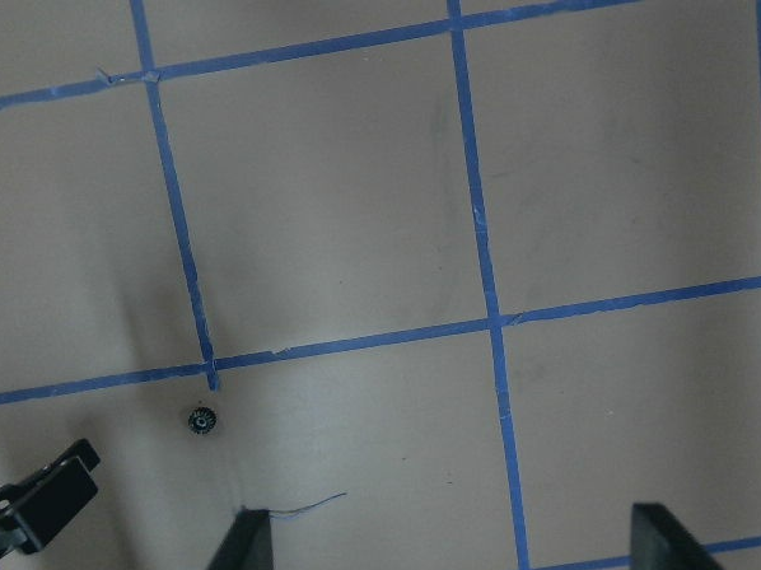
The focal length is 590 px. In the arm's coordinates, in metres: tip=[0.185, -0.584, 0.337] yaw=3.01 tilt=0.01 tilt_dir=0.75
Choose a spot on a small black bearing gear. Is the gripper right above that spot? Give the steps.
Small black bearing gear: at (204, 419)
Spot straight below the gripper: (421, 325)
Offset right in the picture ≈ -0.189 m
Offset up in the picture ≈ -0.079 m
Picture right, in the arm's axes = (cos(yaw), sin(yaw)) = (cos(3.01), sin(3.01)) = (-0.991, 0.131)
Picture up, in the arm's axes = (-sin(yaw), cos(yaw)) = (-0.131, -0.991)
Move = offset right × picture right + offset up × picture up = -0.189 × (-0.991, 0.131) + (-0.079) × (-0.131, -0.991) = (0.198, 0.054) m
Target = tip + move = (0.185, -0.584) + (0.198, 0.054) = (0.383, -0.530) m
Length of the move = √(0.198² + 0.054²) = 0.205 m
Lined up (within 0.02 m)? 0.205 ≥ 0.02, so no
